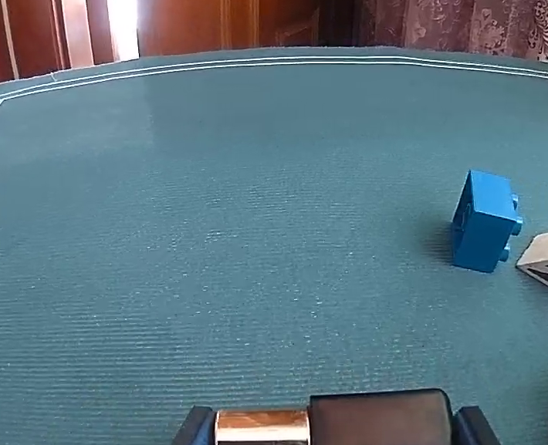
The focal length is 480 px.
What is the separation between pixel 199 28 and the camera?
1.811 feet

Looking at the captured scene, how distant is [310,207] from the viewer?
230mm

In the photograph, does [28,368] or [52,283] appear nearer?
[28,368]

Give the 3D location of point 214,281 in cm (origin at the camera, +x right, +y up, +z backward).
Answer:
(-2.4, -2.3, -19.2)

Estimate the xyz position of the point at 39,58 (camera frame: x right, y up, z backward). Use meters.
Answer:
(-0.599, 0.433, -1.055)

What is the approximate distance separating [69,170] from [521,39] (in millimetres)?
521

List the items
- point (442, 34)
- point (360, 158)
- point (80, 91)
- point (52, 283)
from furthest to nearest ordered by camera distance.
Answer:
point (442, 34), point (80, 91), point (360, 158), point (52, 283)

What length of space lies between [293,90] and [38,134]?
19.2 centimetres

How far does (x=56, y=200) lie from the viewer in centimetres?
24.5

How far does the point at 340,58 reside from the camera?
41.3 centimetres

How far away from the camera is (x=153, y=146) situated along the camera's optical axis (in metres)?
0.285

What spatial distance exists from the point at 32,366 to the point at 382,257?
0.151 m

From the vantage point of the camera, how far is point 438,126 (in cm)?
30.5

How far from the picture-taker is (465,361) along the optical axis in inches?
6.12

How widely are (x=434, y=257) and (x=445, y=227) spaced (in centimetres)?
2.4

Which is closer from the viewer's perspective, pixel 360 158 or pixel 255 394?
pixel 255 394

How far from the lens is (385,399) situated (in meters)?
0.105

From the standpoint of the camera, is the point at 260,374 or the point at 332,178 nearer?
the point at 260,374

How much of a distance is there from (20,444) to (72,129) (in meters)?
0.238

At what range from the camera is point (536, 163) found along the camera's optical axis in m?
0.272

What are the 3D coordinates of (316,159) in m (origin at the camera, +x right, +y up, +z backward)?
(0.024, 0.036, -0.267)

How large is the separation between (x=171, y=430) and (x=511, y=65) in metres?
0.469

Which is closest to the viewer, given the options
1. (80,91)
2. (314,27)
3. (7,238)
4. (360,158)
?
(7,238)
